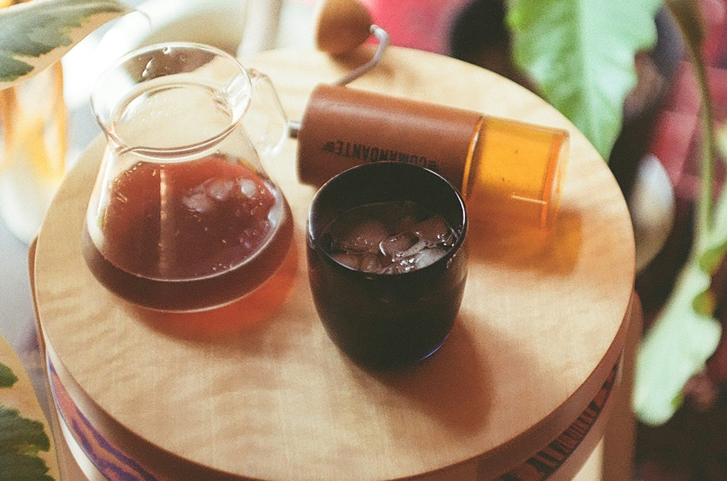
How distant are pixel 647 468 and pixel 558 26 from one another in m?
0.64

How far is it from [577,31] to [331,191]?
1.13 feet

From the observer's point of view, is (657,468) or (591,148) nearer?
(591,148)

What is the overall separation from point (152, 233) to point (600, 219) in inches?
13.5

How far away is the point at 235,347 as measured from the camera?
2.52 feet

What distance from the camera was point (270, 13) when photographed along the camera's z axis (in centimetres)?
117

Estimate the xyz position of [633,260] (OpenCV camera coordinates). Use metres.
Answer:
(0.21, 0.02, 0.82)

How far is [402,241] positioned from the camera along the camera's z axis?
0.71 metres

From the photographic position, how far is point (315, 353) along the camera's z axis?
77 cm

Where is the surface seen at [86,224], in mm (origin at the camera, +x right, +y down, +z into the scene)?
(-201, -13, 803)

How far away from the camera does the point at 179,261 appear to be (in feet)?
2.47

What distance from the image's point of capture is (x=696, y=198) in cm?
156

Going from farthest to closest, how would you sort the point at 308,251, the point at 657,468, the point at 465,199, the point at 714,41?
the point at 714,41 → the point at 657,468 → the point at 465,199 → the point at 308,251

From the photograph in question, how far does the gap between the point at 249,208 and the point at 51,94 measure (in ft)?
2.04

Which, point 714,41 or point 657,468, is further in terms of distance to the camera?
point 714,41

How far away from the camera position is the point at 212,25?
139 centimetres

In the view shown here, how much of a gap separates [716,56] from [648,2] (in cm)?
87

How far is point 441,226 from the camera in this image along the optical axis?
28.1 inches

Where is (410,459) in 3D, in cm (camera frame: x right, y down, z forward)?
(3, 14, 70)

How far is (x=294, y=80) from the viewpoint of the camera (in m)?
0.95

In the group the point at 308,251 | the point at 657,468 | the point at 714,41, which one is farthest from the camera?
the point at 714,41

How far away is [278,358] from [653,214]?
88 cm
